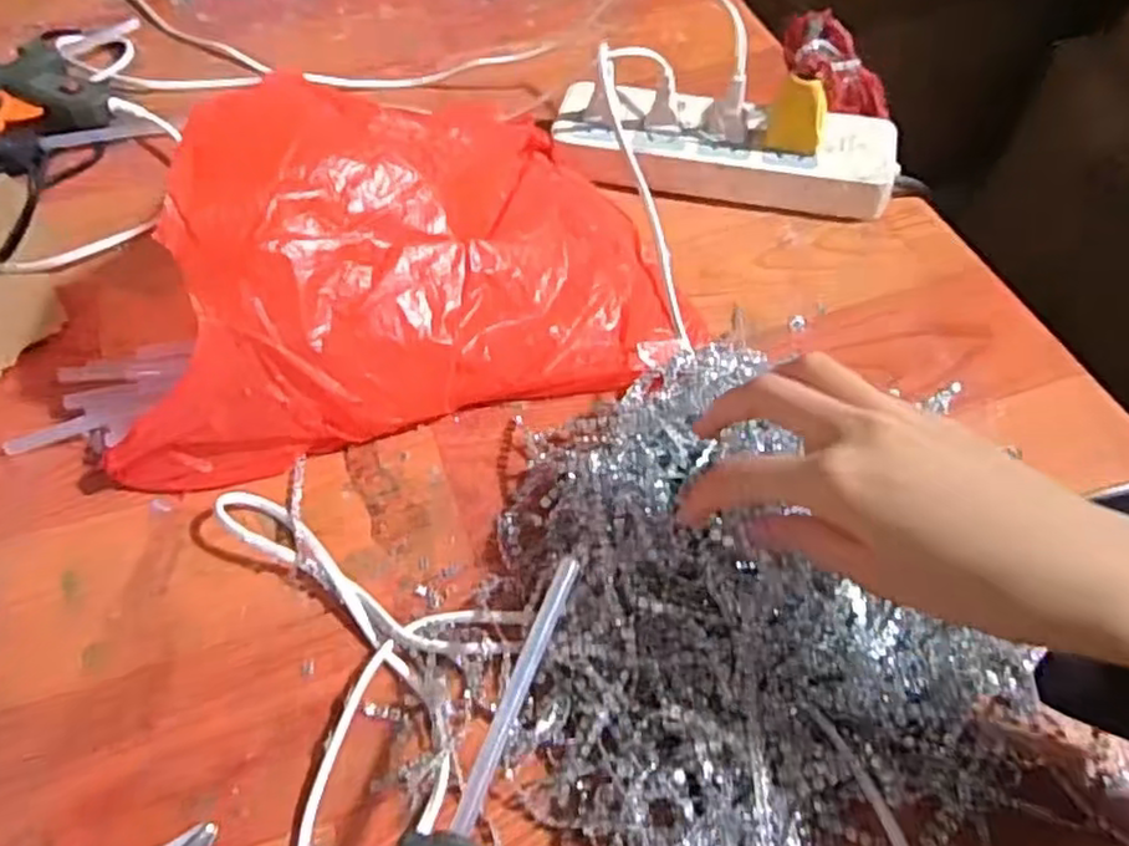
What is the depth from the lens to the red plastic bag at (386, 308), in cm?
43.5
